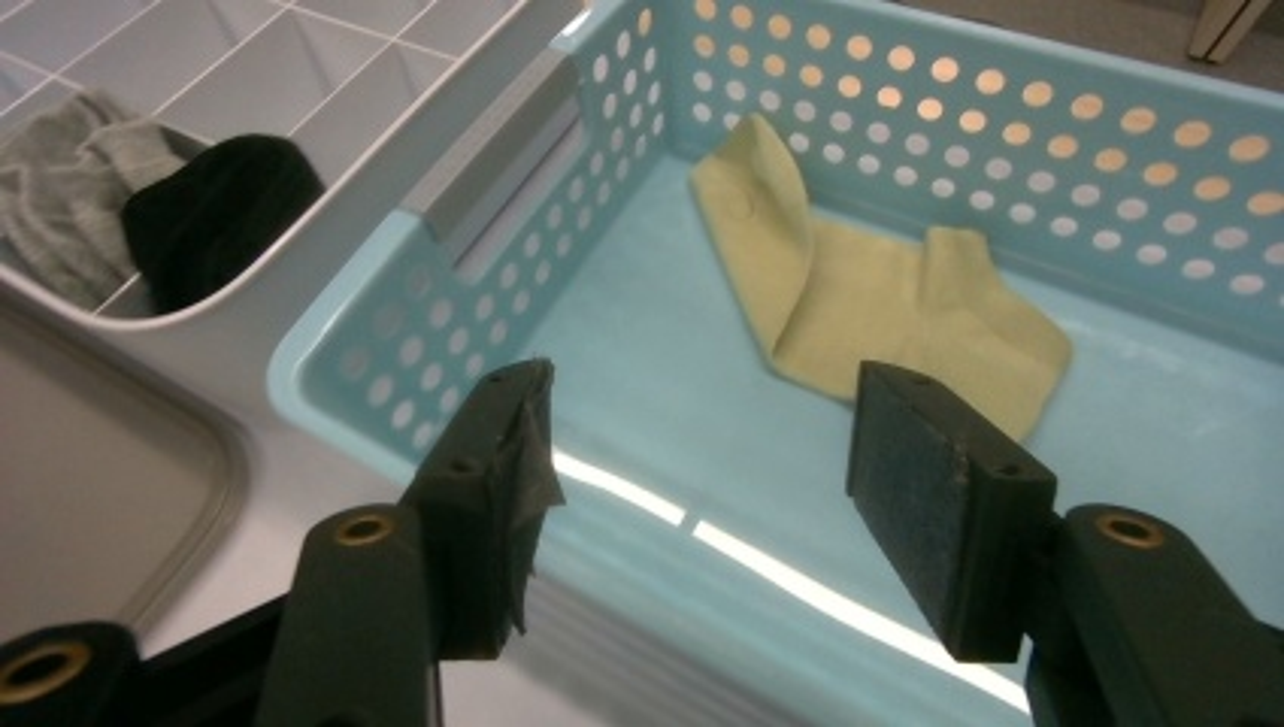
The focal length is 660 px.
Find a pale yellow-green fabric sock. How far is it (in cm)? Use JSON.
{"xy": [852, 295], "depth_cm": 25.3}
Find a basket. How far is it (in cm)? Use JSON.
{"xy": [961, 125], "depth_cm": 23.2}
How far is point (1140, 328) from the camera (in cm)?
24.2
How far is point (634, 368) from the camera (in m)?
0.25
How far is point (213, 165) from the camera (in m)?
0.21
